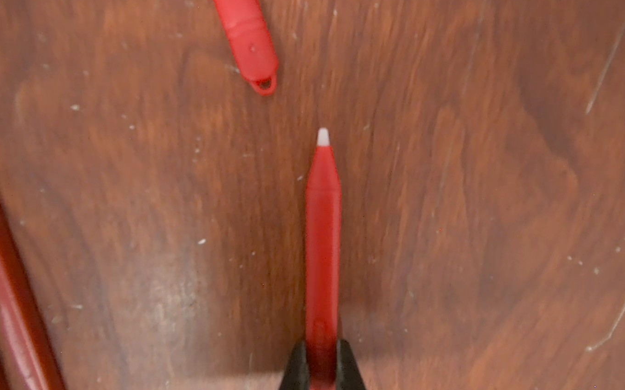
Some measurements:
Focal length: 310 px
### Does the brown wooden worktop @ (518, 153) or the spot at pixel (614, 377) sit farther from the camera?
the spot at pixel (614, 377)

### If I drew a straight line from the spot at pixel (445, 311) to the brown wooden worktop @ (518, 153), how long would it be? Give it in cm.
4.9cm

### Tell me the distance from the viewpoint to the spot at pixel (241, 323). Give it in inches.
3.6in

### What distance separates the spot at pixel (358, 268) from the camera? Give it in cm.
8.9cm

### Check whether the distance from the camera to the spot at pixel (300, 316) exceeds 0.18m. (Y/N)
N

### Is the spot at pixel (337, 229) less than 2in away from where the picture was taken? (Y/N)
N

